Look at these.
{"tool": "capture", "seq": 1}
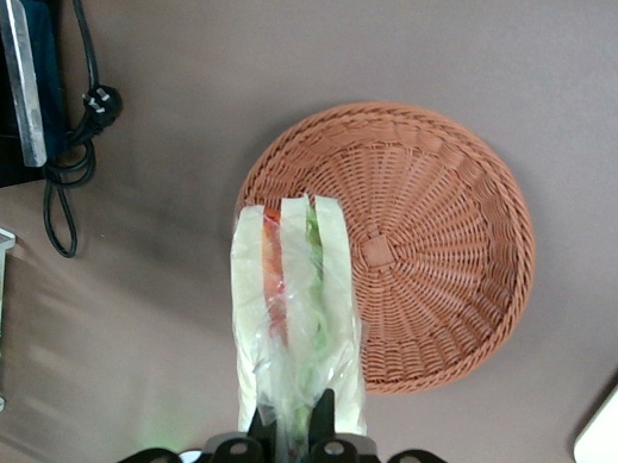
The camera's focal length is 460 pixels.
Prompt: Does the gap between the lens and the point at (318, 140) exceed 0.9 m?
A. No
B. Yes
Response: A. No

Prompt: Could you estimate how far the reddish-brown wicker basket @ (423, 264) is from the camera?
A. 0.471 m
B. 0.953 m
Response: A. 0.471 m

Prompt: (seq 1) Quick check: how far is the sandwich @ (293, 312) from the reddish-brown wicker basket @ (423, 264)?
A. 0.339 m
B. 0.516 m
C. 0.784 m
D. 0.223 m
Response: A. 0.339 m

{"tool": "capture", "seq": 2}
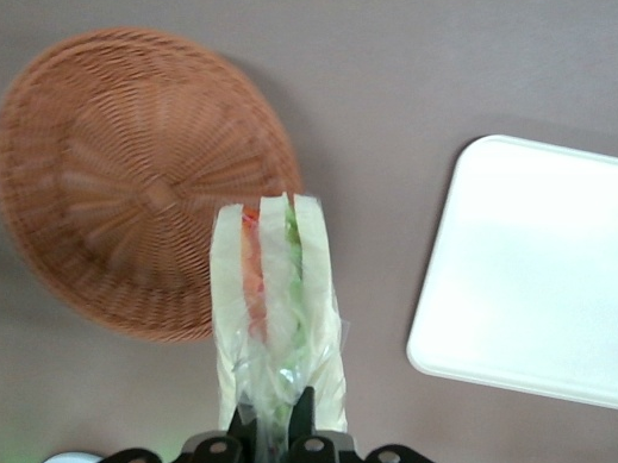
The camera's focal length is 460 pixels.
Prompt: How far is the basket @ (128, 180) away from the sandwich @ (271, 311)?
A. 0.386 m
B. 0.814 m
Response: A. 0.386 m

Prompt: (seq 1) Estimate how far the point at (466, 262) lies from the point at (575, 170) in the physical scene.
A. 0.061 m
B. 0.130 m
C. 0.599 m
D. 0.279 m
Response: B. 0.130 m

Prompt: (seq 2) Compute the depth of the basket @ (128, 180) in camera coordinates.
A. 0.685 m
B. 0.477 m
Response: B. 0.477 m

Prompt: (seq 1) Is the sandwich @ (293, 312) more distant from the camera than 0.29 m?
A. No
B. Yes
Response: A. No

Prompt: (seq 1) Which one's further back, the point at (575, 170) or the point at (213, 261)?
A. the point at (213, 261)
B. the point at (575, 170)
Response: A. the point at (213, 261)

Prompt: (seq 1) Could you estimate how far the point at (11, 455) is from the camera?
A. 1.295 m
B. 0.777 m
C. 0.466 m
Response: B. 0.777 m

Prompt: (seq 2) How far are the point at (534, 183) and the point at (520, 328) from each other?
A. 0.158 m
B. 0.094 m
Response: A. 0.158 m

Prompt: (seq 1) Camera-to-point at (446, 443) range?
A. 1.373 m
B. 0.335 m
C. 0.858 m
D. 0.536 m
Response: D. 0.536 m

